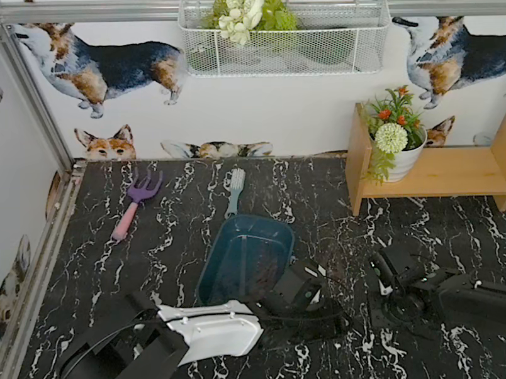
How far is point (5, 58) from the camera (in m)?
0.991
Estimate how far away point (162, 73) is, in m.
1.080
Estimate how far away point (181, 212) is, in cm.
113.3
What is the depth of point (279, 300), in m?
0.720
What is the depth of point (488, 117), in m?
1.185
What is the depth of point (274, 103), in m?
1.139
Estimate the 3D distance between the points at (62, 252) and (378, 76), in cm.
78.8
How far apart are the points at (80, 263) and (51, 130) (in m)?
0.353
